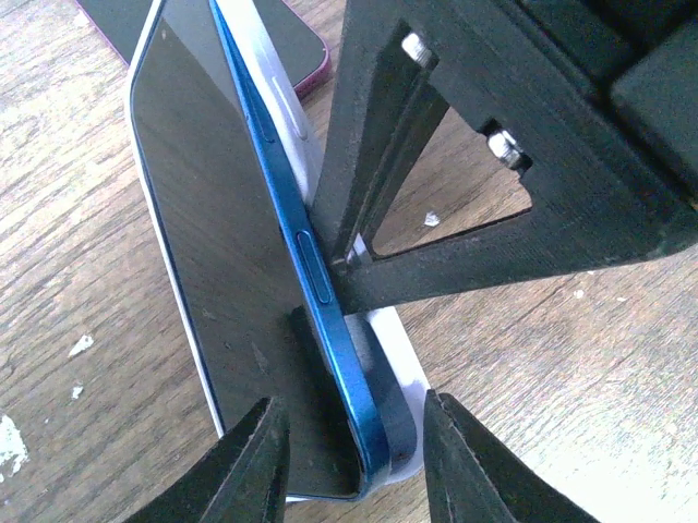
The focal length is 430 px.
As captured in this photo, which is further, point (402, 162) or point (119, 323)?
point (119, 323)

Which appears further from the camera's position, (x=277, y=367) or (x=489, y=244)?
(x=277, y=367)

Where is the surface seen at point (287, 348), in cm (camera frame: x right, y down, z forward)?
(-1.6, 2.0, 10.5)

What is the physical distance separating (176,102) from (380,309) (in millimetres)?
91

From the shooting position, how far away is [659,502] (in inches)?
5.10

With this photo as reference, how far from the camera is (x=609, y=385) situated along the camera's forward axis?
0.14 meters

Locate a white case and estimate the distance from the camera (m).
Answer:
(398, 349), 0.101 m

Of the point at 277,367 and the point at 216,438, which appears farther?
the point at 216,438

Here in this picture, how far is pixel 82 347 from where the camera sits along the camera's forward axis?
0.16 metres

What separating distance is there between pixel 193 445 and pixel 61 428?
0.05 meters

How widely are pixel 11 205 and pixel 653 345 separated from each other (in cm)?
25.7

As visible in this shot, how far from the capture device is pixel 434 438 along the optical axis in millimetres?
89

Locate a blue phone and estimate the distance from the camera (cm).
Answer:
(240, 240), 11.5 cm

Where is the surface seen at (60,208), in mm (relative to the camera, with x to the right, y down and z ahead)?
(-124, -24, 179)

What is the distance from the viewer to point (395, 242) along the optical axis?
15.9 cm

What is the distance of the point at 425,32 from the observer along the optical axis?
2.47 inches

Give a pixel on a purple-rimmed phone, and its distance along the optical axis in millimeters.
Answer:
(295, 44), 179 millimeters

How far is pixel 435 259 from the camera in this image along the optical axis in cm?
8.0

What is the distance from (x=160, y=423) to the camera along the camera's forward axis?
0.15 metres
